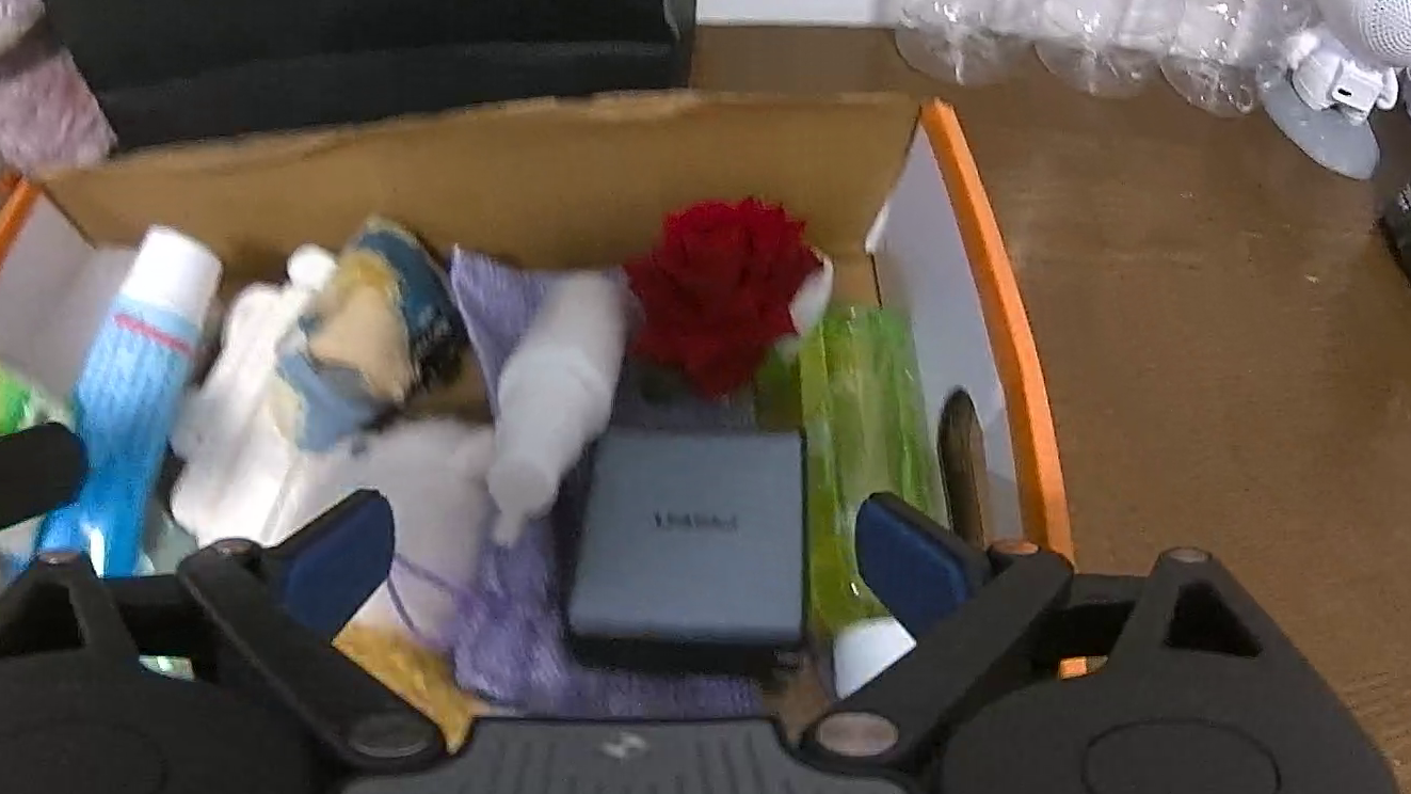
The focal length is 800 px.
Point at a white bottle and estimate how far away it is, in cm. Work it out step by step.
Location: (557, 390)
Endpoints: (497, 392), (607, 421)
Size in pixels = sqrt((607 - 497)^2 + (421 - 392)^2) = 114 px
Actual size: about 2.6 cm
Depth = focal length * actual size / size in pixels = 800 * 2.6 / 114 = 18.2 cm
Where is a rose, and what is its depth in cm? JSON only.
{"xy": [722, 298], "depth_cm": 20.5}
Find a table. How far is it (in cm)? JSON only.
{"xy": [1213, 398], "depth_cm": 21.4}
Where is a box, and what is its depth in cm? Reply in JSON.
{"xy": [998, 313], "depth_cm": 16.4}
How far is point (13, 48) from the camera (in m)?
0.278
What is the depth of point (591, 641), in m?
0.167
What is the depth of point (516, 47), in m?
0.248
